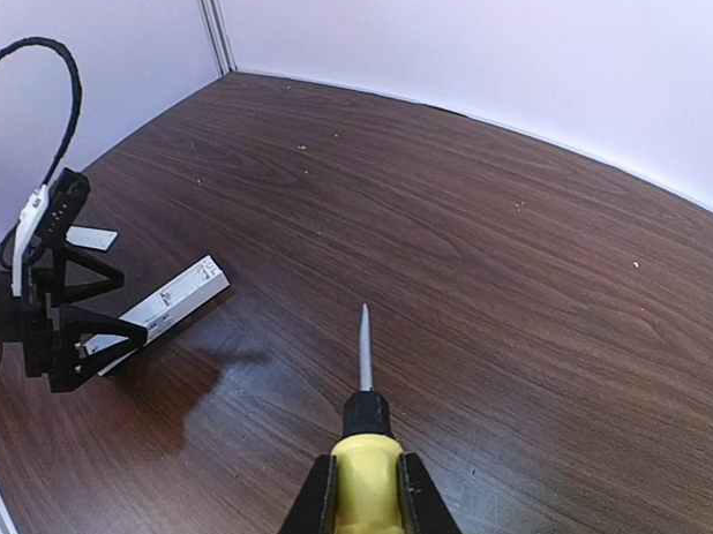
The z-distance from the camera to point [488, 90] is 47.9 centimeters.
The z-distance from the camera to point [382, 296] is 32.7 centimeters.
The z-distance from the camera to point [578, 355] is 27.0 centimeters.
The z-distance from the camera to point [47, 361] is 21.4 centimeters.
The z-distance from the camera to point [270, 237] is 38.6 centimeters.
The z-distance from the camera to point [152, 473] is 24.0 centimeters.
